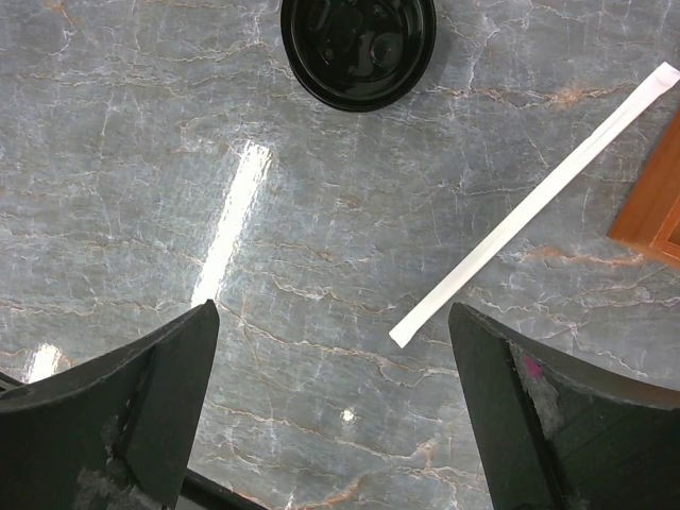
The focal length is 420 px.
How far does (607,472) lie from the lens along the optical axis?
2.53 inches

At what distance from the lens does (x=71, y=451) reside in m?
0.07

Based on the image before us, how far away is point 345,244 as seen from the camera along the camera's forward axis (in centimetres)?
29.4

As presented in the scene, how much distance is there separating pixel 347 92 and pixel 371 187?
2.57 inches

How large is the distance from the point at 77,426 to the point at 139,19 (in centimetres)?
31.3

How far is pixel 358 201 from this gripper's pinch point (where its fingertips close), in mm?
152

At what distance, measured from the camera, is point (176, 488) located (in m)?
0.11

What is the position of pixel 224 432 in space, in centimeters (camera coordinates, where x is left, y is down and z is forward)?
(9.0, 14.1, 33.0)

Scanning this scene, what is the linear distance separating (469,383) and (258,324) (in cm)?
20.9

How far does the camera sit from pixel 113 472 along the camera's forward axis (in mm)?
80

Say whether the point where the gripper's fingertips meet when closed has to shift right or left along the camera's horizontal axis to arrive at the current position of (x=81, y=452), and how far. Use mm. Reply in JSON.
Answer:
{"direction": "left", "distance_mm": 42}

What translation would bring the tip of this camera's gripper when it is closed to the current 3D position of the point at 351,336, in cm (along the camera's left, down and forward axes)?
(-1.1, 3.8, 15.4)

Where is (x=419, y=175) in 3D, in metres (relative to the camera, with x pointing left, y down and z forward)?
(-0.055, -0.054, 0.280)

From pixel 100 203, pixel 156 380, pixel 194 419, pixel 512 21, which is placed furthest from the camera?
pixel 100 203

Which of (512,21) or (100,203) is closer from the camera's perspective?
(512,21)

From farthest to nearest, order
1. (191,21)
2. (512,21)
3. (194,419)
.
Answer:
(191,21)
(512,21)
(194,419)

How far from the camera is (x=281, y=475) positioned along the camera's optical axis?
0.33 m

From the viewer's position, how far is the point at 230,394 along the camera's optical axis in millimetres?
324

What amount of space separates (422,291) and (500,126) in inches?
4.73

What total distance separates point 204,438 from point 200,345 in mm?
244

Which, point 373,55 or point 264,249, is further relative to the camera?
point 264,249

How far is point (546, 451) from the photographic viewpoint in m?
0.08

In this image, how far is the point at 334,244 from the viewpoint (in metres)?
0.29

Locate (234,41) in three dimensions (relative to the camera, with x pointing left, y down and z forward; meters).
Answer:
(0.072, -0.148, 0.285)

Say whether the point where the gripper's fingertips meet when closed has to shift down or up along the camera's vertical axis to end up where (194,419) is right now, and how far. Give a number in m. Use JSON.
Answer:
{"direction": "down", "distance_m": 0.029}

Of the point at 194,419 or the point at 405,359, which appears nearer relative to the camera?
the point at 194,419

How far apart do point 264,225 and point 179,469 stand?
20.4 cm
